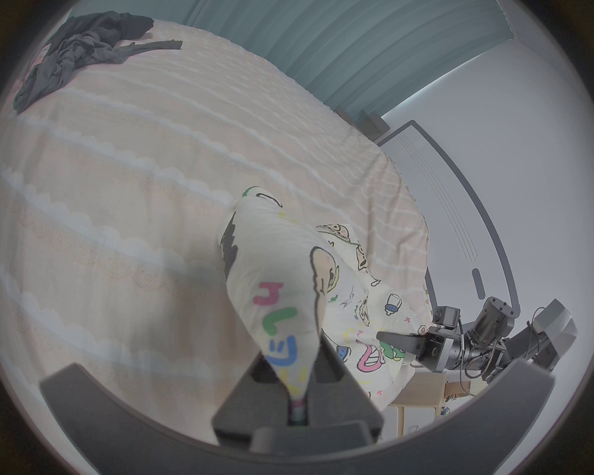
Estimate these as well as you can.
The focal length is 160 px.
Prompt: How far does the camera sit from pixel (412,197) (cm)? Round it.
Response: 64 centimetres or so.

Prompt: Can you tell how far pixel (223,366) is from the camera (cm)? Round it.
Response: 10 centimetres.

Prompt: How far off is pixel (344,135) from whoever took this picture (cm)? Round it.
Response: Close to 70 centimetres.

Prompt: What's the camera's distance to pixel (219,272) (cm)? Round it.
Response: 13 centimetres or so.

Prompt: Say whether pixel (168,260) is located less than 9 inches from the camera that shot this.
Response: yes

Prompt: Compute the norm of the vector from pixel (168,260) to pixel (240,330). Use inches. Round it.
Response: My estimate is 3 inches.

